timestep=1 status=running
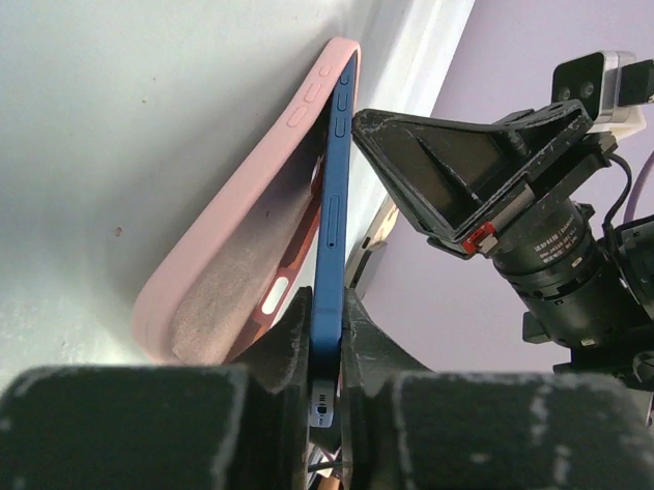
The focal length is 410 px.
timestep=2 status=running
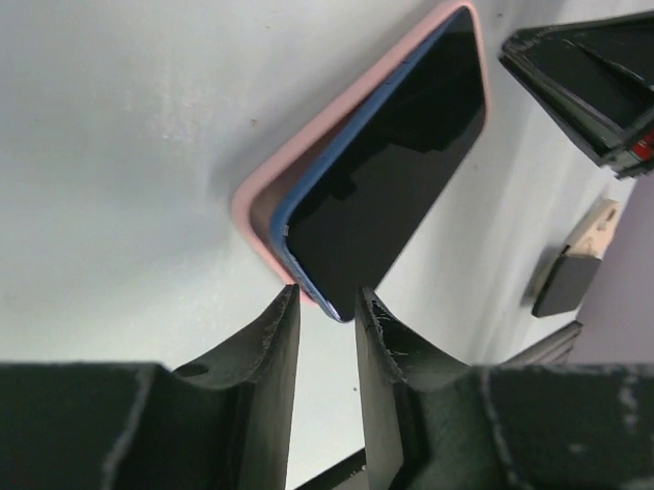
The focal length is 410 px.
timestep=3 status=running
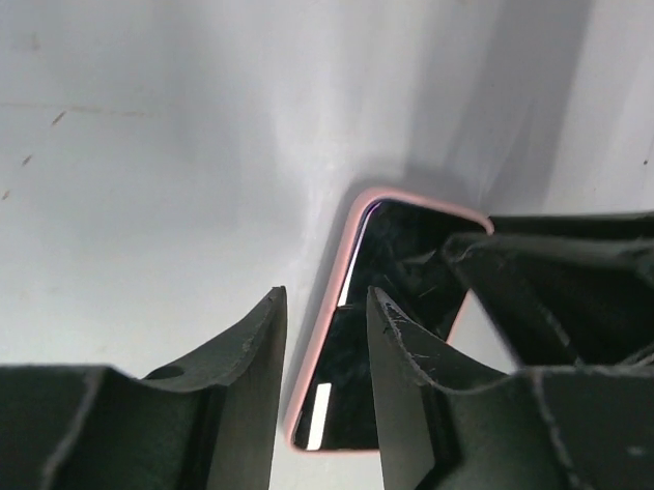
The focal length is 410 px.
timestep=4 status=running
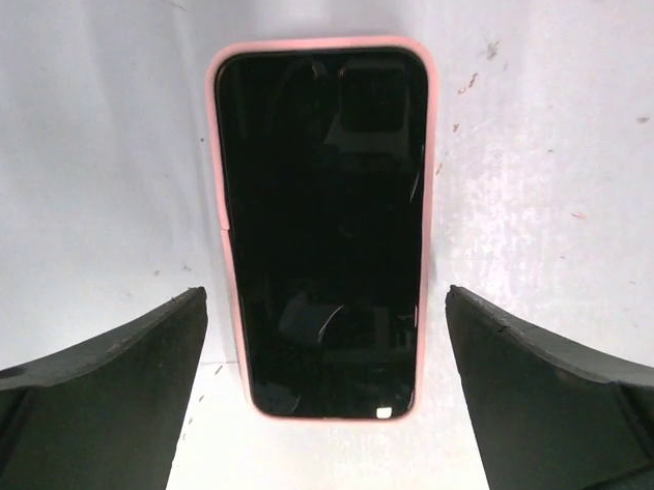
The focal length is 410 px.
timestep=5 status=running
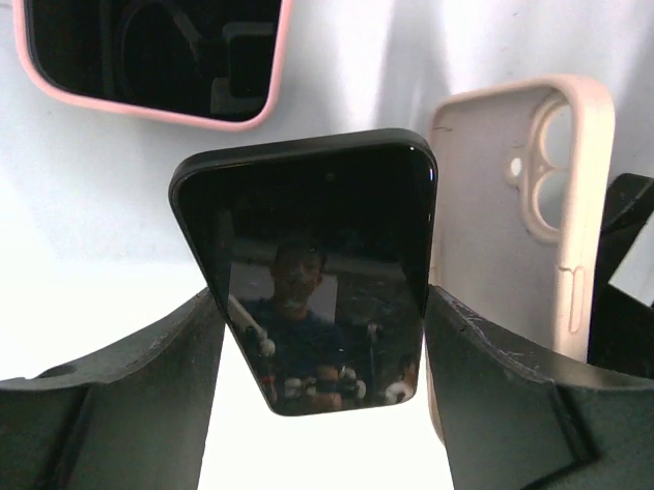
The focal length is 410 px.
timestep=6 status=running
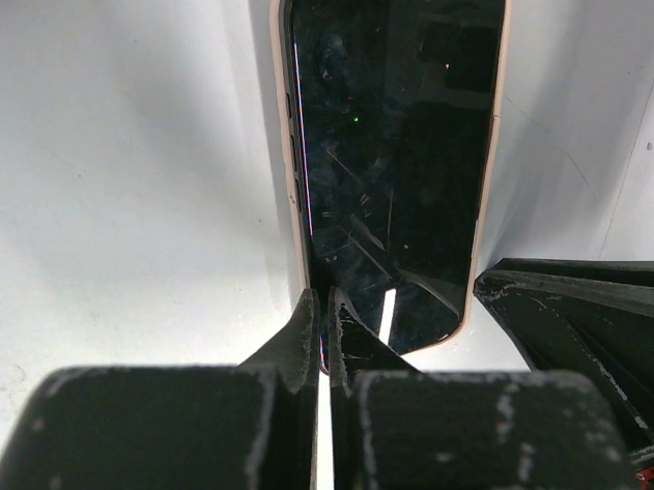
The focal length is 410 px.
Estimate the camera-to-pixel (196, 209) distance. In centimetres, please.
13.7 centimetres

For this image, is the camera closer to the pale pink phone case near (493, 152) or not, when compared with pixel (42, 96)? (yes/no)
no

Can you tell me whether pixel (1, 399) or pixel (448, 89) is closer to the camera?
pixel (448, 89)

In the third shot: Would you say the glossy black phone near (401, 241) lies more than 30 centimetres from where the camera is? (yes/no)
no

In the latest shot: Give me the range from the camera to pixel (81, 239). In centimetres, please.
13.2 centimetres

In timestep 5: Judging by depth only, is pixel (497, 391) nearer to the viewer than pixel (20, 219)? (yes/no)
yes

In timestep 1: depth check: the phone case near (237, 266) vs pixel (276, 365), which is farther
the phone case near (237, 266)

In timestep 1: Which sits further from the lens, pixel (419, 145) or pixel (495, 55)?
pixel (495, 55)

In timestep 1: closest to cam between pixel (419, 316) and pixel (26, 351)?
pixel (26, 351)

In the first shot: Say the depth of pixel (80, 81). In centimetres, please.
7.5 centimetres

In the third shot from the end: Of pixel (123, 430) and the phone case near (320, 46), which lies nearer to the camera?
pixel (123, 430)

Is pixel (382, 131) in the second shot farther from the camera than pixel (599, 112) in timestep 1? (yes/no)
no

